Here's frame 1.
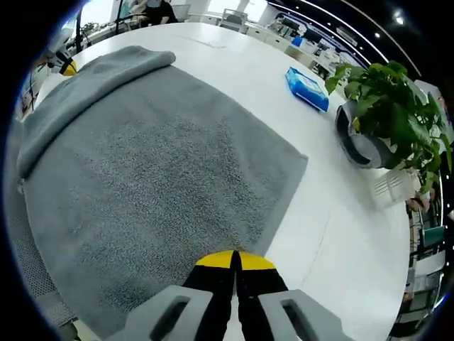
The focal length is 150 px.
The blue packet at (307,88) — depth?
0.280 metres
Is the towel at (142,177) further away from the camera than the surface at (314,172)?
No
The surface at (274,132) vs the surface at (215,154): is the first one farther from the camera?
Yes
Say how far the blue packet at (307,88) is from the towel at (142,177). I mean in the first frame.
0.379 metres
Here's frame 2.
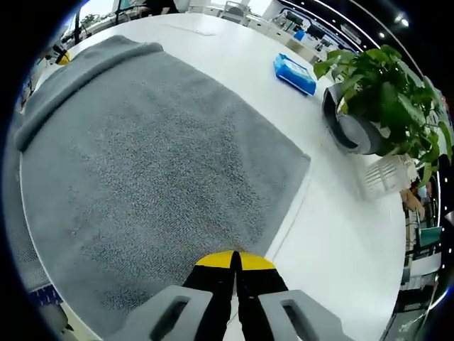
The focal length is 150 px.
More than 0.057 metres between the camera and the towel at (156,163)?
Yes
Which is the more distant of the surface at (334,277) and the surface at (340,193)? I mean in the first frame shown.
The surface at (340,193)
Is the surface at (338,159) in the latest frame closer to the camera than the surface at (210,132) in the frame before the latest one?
No
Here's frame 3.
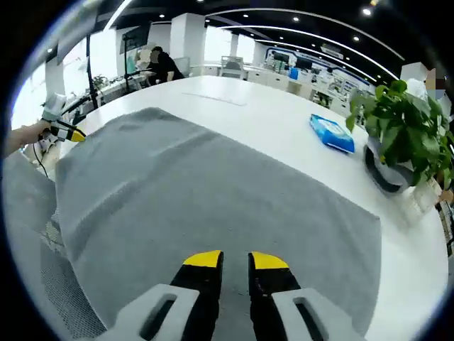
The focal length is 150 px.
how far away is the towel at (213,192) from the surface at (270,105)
0.487 metres
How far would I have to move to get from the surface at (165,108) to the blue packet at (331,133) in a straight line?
0.492 metres
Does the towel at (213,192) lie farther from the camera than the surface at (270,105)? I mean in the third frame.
No
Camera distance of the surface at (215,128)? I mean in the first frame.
0.166 metres
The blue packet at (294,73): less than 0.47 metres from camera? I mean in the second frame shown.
Yes
